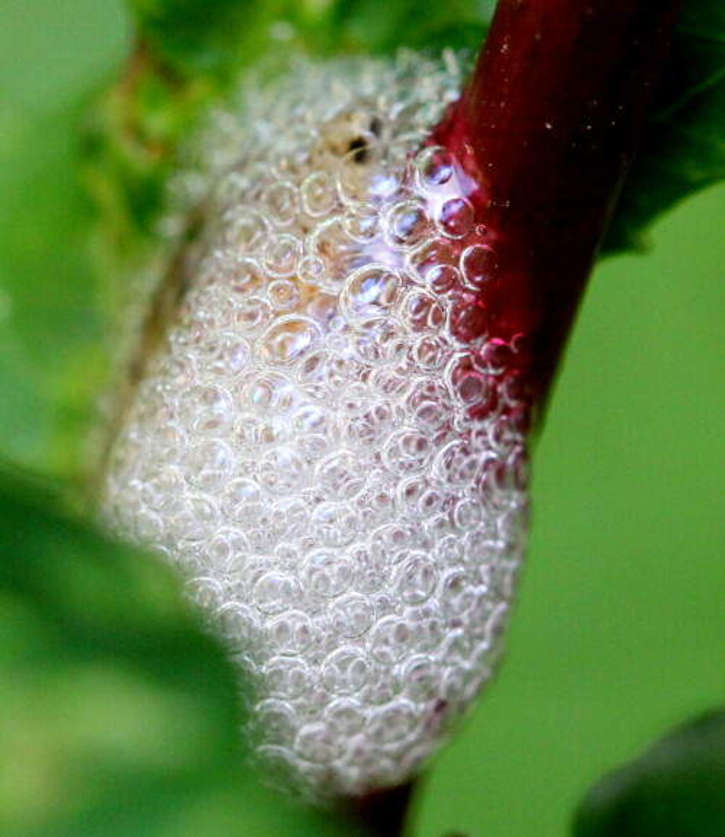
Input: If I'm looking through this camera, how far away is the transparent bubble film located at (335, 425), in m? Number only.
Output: 0.04
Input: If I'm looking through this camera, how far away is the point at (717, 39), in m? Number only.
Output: 0.04
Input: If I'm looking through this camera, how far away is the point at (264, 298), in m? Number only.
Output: 0.04
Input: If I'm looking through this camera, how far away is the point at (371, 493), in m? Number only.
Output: 0.04
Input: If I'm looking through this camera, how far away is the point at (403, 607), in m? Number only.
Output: 0.04
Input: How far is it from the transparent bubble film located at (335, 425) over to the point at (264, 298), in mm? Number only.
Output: 3
